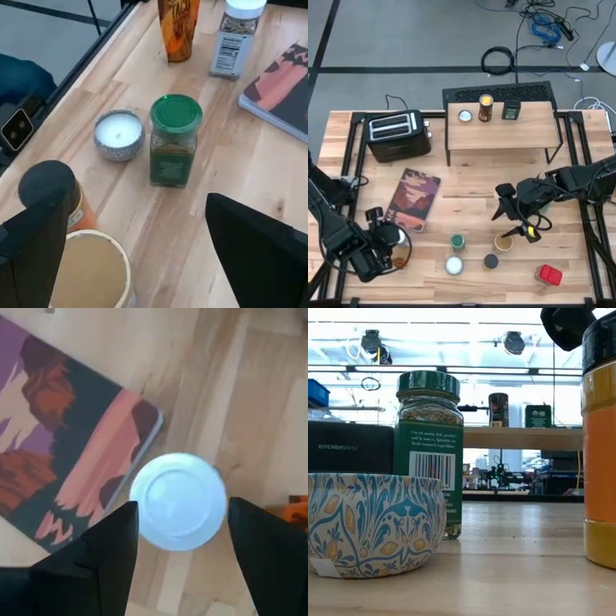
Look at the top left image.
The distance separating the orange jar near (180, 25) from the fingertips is 35.8 centimeters.
